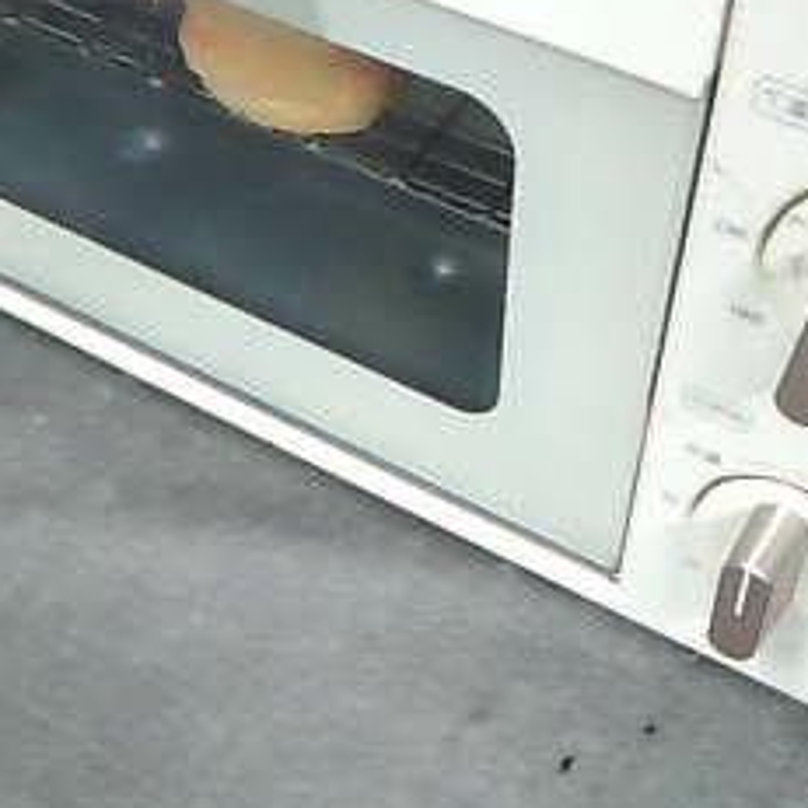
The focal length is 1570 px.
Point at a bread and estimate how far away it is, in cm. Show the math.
Pixel: (299, 85)
Edges: (181, 36), (376, 114)
Span in pixels = sqrt((376 - 181)**2 + (114 - 36)**2) = 210 px
Real span ~ 4.5 cm
Distance from the camera = focal length * real span / span in pixels = 1570 * 4.5 / 210 = 33.6 cm
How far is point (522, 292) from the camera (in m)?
0.307
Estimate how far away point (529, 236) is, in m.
0.293
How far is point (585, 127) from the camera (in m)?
0.264
